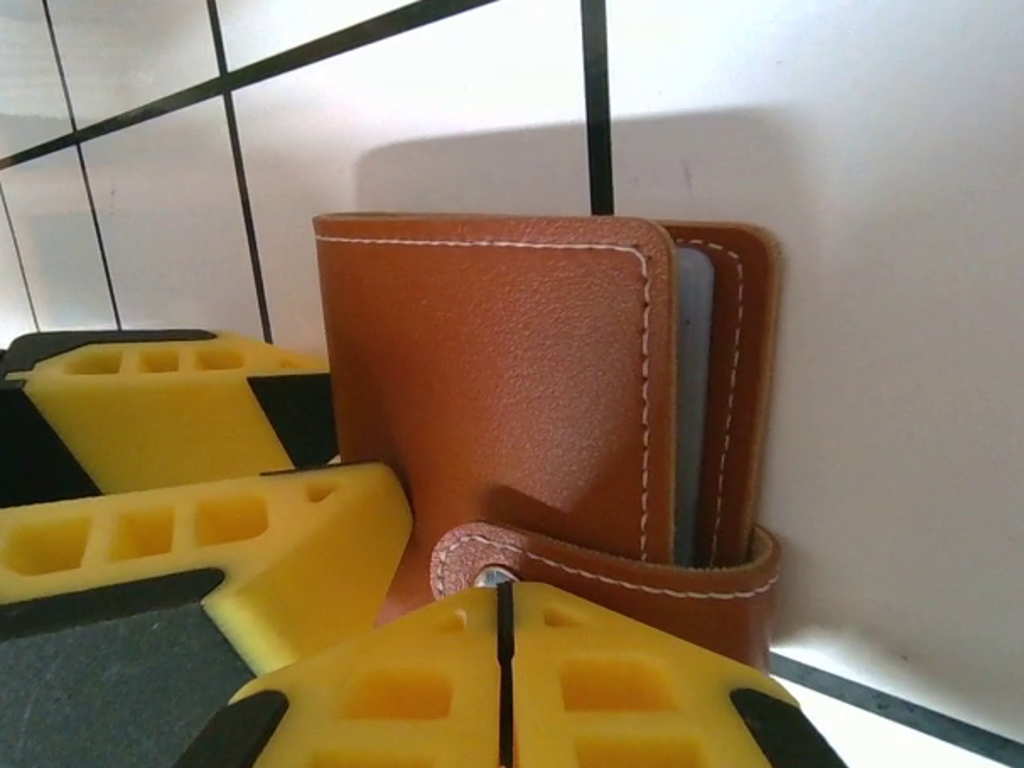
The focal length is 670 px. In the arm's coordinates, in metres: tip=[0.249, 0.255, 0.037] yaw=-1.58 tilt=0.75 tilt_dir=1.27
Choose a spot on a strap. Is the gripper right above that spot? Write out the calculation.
Strap: at (628, 574)
Where the gripper would land: (611, 546)
Error right in the picture ≈ 0.016 m
Error up in the picture ≈ 0.011 m (measured in the arm's xy plane; from this camera angle, the point appears below the landing spot)
Picture right, in the arm's axes = (cos(yaw), sin(yaw)) = (cos(-1.58), sin(-1.58)) = (-0.009, -1.000)
Picture up, in the arm's axes = (-sin(yaw), cos(yaw)) = (1.000, -0.009)
Move = error right * picture right + error up * picture up = 0.016 * (-0.009, -1.000) + 0.011 * (1.000, -0.009) = (0.011, -0.016) m
New position = tip + move = (0.249, 0.255) + (0.011, -0.016) = (0.260, 0.239) m
Distance to move = sqrt(0.011^2 + (-0.016)^2) = 0.019 m
Lined up (within 0.02 m)? 0.019 < 0.02, so yes
